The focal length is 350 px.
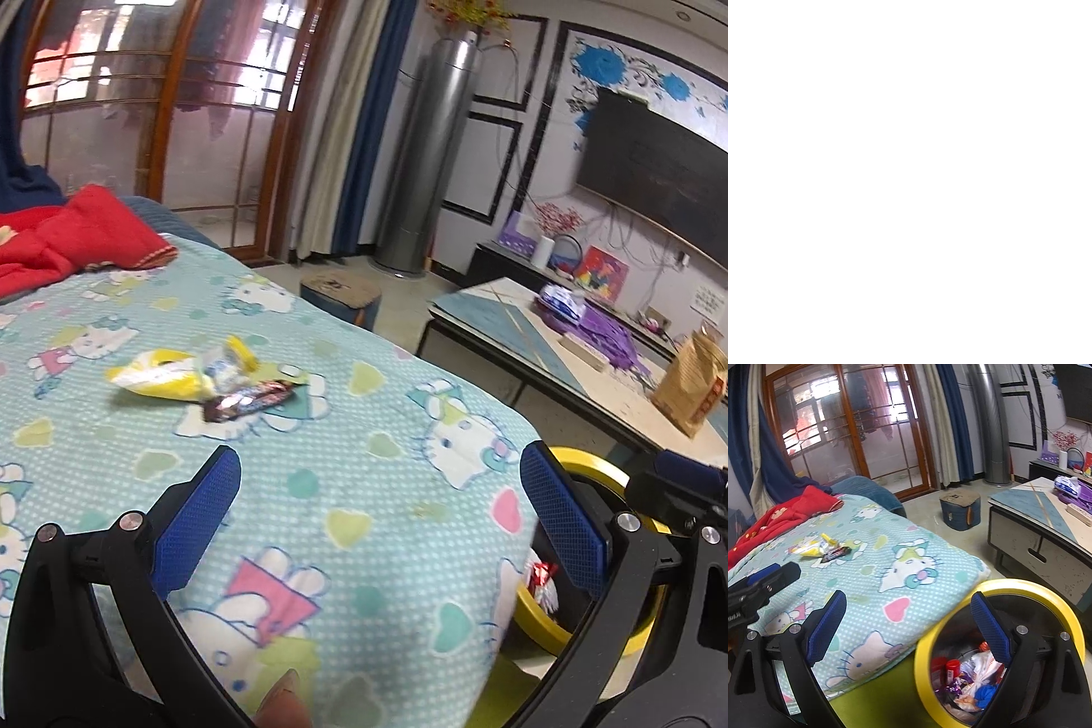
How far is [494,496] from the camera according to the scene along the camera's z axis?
0.219m

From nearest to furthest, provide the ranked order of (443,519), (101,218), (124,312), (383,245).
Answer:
(443,519) → (124,312) → (101,218) → (383,245)

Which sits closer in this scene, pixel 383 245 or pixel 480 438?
pixel 480 438

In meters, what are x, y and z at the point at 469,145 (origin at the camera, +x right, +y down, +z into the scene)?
(0.749, -1.566, 2.028)

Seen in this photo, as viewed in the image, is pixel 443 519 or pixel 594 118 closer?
pixel 443 519

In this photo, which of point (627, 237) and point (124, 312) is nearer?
point (124, 312)

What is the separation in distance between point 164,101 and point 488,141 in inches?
80.70

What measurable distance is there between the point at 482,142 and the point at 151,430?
8.483 feet

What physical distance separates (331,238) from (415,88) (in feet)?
4.320

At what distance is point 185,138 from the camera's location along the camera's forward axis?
52.51 inches

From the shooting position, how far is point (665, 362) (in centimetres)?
132.2

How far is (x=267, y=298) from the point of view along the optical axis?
397 mm

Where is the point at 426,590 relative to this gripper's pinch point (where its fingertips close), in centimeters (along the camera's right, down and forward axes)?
(2.8, 8.9, 2.2)

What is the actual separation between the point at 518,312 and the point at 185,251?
96.3 cm

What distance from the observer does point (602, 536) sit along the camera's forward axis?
0.059 m

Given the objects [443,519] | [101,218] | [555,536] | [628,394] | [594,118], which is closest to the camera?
[555,536]

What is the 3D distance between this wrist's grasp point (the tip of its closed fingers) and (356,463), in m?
0.107

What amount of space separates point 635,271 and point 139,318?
2.369 meters

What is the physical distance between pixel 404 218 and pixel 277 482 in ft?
7.528

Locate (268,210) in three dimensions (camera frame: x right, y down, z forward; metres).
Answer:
(-0.611, -0.960, 1.976)

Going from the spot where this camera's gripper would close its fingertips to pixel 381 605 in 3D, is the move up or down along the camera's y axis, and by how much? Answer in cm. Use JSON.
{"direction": "down", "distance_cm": 9.0}

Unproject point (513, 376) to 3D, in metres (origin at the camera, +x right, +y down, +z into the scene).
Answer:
(0.369, 0.032, 0.797)

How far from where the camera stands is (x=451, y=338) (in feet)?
2.876

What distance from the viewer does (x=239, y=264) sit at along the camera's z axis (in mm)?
470

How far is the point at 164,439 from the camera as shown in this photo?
0.203 m

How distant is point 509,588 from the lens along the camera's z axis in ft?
0.546

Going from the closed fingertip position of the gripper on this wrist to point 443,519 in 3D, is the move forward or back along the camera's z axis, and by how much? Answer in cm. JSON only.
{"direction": "forward", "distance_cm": 6.7}
